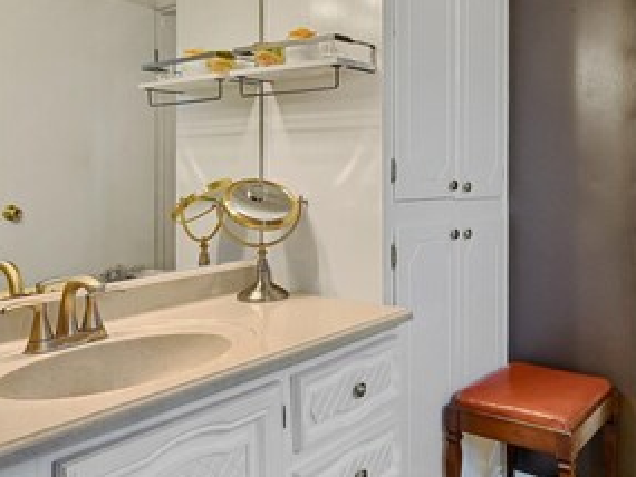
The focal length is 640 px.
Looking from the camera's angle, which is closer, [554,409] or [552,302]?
[554,409]

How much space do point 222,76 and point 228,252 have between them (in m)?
0.51

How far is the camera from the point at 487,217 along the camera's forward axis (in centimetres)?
217

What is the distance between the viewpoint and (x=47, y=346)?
4.76 feet

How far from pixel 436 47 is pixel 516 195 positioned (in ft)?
2.28

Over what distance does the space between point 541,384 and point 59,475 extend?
1.46 m

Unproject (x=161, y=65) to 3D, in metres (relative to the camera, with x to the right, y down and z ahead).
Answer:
(-0.42, -0.49, 1.83)

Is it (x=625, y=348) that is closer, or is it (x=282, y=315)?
(x=282, y=315)

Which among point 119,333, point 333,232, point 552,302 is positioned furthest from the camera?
point 552,302

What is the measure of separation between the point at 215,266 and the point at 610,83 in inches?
55.2

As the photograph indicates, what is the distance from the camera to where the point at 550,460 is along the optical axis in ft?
7.54

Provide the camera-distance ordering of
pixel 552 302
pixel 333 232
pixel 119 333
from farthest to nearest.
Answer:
1. pixel 552 302
2. pixel 333 232
3. pixel 119 333

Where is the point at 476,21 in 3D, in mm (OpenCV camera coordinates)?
(533, -731, 2017)

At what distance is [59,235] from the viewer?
5.50 feet

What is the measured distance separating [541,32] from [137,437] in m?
1.81

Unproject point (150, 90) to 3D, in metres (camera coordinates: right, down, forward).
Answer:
(-0.44, -0.42, 1.82)

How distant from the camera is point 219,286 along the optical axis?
1.92 metres

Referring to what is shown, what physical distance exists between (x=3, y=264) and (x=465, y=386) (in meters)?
1.35

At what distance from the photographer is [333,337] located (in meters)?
1.43

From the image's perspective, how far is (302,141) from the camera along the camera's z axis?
188cm

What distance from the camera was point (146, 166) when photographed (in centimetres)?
183

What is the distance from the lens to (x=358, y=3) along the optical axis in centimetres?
171
